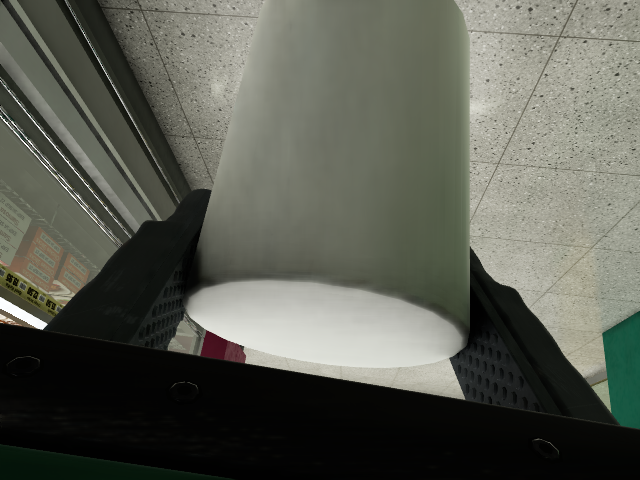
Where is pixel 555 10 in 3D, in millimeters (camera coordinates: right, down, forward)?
(615, -599, 1313)

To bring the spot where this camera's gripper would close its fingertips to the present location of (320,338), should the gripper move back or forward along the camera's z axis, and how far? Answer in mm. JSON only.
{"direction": "back", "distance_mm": 38}

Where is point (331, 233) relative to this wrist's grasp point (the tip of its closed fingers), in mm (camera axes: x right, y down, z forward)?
(0, -3, -74)

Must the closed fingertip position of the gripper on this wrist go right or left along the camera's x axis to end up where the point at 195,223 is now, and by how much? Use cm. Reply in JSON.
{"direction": "left", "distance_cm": 3.9}

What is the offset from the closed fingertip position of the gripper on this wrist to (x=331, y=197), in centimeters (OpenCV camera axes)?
(0.1, -1.1, -7.0)

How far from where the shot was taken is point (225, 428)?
0.204 feet

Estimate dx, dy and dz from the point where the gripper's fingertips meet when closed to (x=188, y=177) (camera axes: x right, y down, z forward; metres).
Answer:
(-0.607, -0.289, 2.127)

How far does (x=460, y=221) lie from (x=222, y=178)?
0.065 meters

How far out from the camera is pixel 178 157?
217.5 centimetres

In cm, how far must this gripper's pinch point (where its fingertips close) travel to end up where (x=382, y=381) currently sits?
591.0

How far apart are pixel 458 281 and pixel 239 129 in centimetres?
7.2

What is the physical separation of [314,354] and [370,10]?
0.107 metres

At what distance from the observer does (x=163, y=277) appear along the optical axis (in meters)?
0.115

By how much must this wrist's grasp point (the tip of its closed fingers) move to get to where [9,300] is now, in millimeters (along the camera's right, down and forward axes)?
(-767, 148, 1053)

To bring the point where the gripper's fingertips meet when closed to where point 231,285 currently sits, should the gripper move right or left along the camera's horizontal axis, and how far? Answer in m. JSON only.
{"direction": "left", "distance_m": 0.023}

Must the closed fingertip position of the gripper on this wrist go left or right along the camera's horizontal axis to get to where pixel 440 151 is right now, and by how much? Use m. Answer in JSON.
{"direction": "right", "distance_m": 0.030}

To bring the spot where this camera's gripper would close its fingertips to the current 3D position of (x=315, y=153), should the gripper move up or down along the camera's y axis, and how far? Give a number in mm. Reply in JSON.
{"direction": "up", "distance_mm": 22}

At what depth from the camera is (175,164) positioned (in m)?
2.188

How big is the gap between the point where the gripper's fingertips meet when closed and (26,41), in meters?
1.253

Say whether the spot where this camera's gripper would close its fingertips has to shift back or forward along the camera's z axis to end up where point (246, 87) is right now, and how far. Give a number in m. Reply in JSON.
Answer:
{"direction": "back", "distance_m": 0.034}
